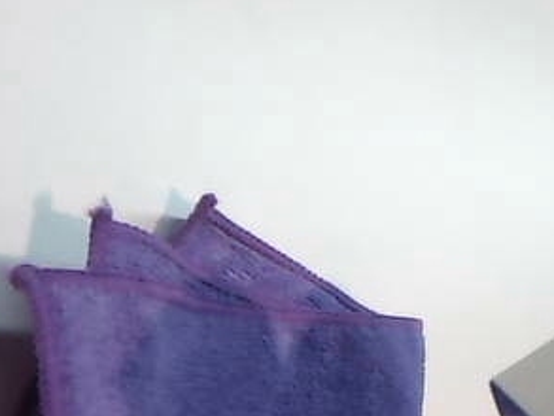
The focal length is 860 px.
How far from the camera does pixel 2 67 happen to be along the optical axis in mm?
238

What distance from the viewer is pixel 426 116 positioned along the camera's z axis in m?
0.373

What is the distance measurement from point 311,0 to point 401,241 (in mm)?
100

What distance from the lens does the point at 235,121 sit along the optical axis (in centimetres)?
29.3

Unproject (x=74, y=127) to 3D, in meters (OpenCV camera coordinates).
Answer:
(-0.055, -0.022, 0.250)

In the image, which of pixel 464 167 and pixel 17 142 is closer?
pixel 17 142

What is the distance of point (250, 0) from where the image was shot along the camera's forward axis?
12.04 inches

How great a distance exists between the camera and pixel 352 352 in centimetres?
28.3

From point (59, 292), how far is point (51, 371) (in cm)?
1.9

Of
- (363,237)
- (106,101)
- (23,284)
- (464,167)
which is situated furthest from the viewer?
(464,167)

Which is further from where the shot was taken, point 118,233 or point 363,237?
point 363,237

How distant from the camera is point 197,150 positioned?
0.280 meters

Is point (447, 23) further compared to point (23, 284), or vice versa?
point (447, 23)

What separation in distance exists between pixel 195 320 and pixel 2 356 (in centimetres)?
5.1

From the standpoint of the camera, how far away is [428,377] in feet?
1.154

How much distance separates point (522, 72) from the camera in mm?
442

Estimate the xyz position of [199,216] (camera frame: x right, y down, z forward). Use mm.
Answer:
(-23, 3, 263)

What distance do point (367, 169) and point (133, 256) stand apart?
13.8 centimetres

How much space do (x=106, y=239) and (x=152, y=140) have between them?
0.054 m

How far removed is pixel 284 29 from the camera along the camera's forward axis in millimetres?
316

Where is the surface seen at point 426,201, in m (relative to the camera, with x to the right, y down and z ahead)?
(0.064, -0.003, 0.366)

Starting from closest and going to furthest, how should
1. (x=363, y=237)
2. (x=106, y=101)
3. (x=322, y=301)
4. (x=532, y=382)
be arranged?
(x=532, y=382) < (x=106, y=101) < (x=322, y=301) < (x=363, y=237)

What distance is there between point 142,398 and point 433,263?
0.178m
